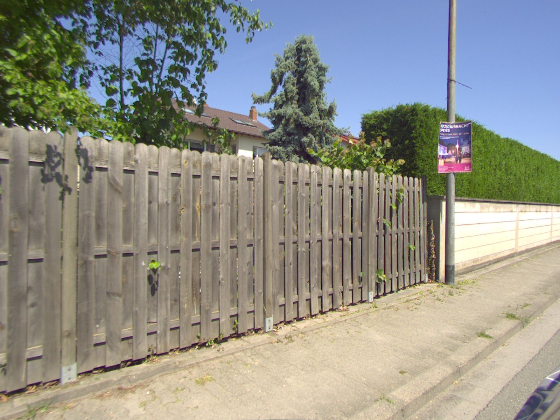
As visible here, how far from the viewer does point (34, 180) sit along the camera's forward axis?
2.54 meters

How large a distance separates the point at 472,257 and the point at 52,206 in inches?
306

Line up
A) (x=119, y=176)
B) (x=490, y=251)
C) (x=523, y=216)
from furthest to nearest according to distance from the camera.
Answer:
(x=523, y=216) > (x=490, y=251) > (x=119, y=176)

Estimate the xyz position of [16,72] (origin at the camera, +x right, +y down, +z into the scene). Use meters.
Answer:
(-2.09, -1.04, 2.73)

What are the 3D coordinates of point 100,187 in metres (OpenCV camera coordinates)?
(-1.47, -0.18, 2.82)

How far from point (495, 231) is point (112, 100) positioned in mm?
8736

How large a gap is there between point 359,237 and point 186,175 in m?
2.68

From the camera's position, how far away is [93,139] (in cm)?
276

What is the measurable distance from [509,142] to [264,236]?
11341 mm

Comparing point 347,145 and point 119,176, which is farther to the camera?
point 347,145

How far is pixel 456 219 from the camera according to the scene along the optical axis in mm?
6918

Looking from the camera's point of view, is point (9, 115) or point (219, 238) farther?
point (9, 115)

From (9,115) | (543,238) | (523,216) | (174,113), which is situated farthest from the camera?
(9,115)

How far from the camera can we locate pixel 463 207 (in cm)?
713

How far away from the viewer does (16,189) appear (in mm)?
2434

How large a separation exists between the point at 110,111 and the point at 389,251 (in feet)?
14.0

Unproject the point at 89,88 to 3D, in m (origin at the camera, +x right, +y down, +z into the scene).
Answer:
(-1.56, -0.96, 2.83)

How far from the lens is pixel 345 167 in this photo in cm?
537

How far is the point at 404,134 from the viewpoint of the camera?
804 centimetres

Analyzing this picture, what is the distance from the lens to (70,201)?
2.64 m

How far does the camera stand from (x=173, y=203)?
321 cm

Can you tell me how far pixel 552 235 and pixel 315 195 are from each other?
13306 mm

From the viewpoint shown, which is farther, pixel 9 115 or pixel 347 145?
pixel 9 115
